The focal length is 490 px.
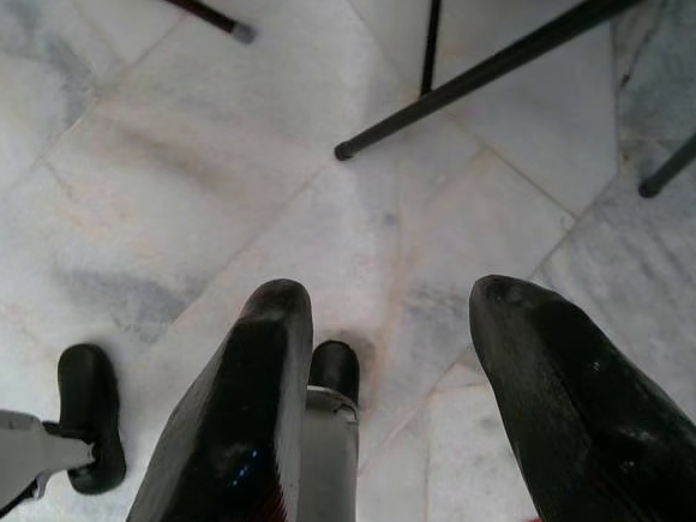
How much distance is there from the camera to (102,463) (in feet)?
1.97

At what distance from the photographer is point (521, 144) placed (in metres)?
0.70

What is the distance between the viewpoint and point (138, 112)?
71.6cm

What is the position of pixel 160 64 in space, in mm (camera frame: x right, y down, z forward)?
(-283, -297, 727)

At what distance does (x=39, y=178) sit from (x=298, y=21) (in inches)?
17.70

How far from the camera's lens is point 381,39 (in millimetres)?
721

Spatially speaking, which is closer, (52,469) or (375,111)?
(52,469)

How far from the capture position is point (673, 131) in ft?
2.29

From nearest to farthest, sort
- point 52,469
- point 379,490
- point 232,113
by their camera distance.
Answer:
point 52,469 < point 379,490 < point 232,113

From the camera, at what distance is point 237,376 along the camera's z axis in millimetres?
64

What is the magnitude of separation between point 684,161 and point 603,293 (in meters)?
0.19

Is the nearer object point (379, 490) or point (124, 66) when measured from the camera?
point (379, 490)

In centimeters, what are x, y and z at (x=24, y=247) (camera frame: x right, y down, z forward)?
(-46.5, -1.9, 69.2)

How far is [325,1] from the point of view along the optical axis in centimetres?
73.4

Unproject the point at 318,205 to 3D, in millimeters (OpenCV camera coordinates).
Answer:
(-41, -78, 688)

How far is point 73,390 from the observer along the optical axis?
615mm

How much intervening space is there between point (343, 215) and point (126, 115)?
0.36 meters

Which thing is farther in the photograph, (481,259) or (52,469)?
(481,259)

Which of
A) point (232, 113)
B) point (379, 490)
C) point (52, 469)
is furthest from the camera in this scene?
point (232, 113)

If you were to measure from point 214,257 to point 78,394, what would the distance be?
0.24 meters

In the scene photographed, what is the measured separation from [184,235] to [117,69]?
0.28 meters

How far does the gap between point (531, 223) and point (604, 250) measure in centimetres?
10.6

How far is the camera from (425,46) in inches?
28.21
